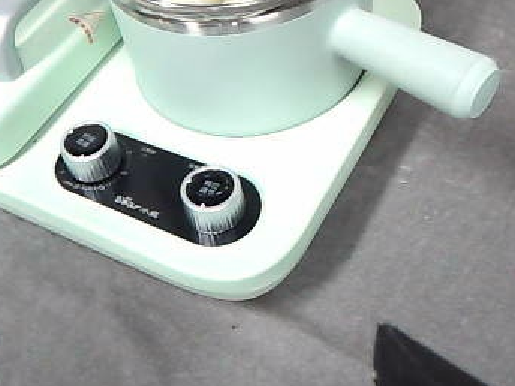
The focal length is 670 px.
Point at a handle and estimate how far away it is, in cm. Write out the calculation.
Location: (455, 78)
Edges: (337, 20), (491, 97)
Size in pixels = √((491 − 337)² + (97 − 20)²) = 172 px
True size ≈ 8.6 cm
Depth = focal length × true size / size in pixels = 670 × 8.6 / 172 = 33.5 cm
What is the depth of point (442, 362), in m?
0.11
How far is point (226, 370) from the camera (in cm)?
37.4
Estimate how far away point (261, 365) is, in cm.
37.2
